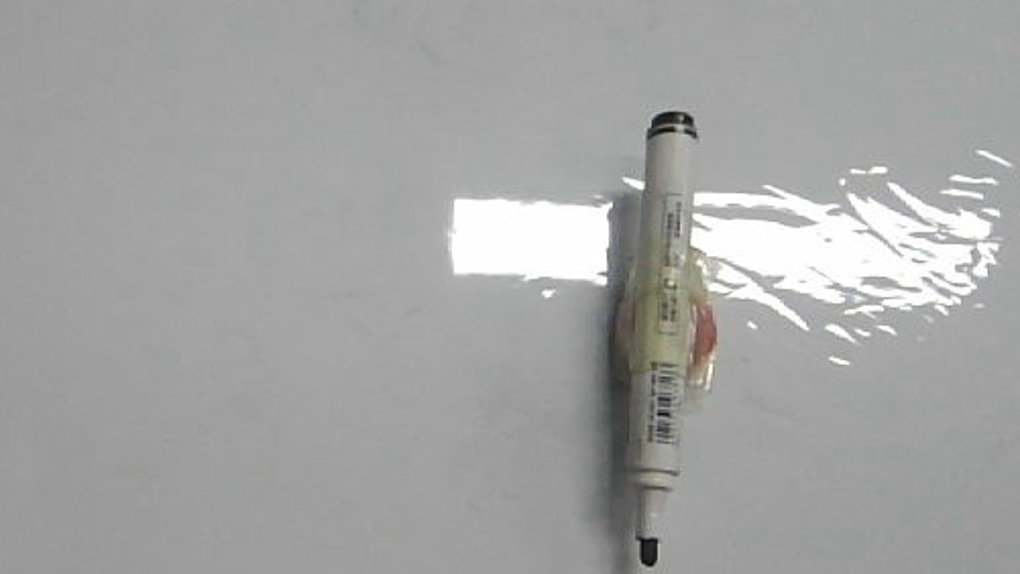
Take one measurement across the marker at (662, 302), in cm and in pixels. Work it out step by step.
Real span ≈ 12.9 cm
Opposite edges: (635, 537), (685, 112)
Span in the image = sqrt((685 - 635)^2 + (537 - 112)^2) = 428 px
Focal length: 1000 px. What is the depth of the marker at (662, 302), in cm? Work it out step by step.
Depth = focal length * real span / span in the image = 1000 * 12.9 / 428 = 30.1 cm
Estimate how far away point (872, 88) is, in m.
0.344
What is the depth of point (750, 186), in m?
0.333
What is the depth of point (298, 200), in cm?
32.6
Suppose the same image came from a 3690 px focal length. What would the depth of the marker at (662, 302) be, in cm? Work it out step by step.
Depth = focal length * real span / span in the image = 3690 * 12.9 / 428 = 111.2 cm
